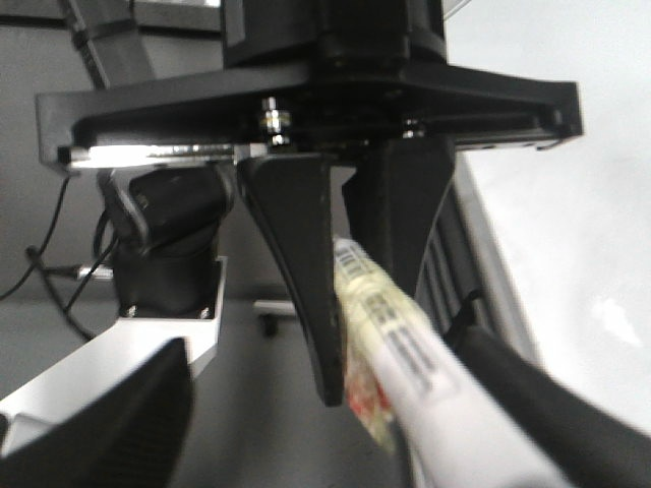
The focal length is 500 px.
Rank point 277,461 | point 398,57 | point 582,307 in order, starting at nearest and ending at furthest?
point 398,57 → point 582,307 → point 277,461

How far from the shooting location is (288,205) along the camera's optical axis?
0.407 ft

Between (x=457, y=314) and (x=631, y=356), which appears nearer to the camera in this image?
(x=631, y=356)

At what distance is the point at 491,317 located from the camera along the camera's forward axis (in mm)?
476

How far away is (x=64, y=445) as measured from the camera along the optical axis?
0.236 ft

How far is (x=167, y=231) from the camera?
40.2 cm

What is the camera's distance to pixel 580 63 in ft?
1.748

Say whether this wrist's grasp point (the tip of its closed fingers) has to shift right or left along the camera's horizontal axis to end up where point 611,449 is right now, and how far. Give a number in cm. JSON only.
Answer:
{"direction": "right", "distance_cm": 3.7}

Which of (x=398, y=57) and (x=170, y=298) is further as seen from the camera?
(x=170, y=298)

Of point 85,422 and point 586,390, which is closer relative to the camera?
point 85,422

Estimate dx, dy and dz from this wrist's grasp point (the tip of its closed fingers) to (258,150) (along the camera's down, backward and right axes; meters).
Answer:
(-0.053, -0.008, -0.019)

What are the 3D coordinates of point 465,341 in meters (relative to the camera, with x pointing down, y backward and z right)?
(0.023, -0.105, 0.028)

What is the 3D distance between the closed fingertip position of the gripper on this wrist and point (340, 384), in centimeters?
1.5

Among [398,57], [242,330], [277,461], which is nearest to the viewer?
[398,57]

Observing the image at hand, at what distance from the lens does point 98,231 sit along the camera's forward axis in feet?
1.480

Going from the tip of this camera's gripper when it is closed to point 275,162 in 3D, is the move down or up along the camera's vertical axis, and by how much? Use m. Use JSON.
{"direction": "up", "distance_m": 0.049}

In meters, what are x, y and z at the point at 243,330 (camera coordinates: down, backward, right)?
(0.269, -1.376, -0.238)

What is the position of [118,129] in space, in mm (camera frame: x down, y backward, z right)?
(-27, -128, -54)

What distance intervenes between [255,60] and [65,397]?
0.451 m

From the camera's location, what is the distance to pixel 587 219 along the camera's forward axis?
0.429 meters

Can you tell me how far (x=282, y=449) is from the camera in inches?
45.83

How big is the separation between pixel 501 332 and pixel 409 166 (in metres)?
0.343

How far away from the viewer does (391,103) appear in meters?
0.125

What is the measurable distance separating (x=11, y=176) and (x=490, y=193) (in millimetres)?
1023

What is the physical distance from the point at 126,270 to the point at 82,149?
0.352 meters

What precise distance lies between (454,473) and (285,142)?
0.271 feet

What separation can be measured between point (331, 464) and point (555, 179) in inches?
35.96
